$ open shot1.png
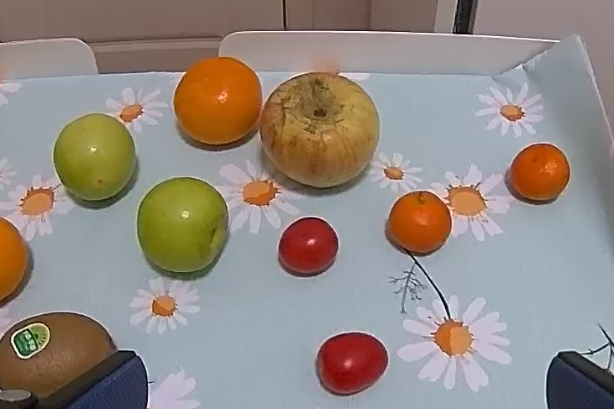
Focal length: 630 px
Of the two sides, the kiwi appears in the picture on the left.
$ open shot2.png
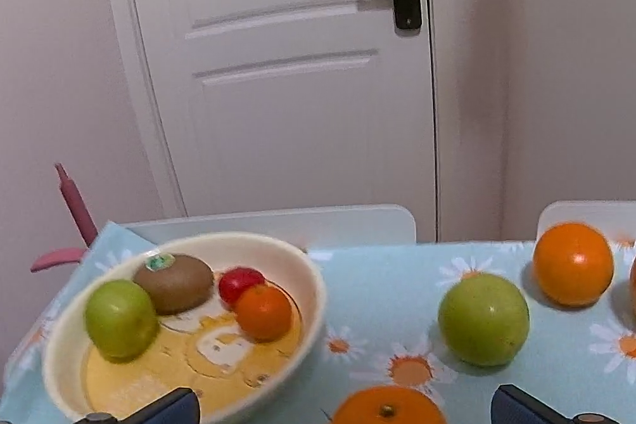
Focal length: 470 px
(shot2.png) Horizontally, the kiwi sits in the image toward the left.
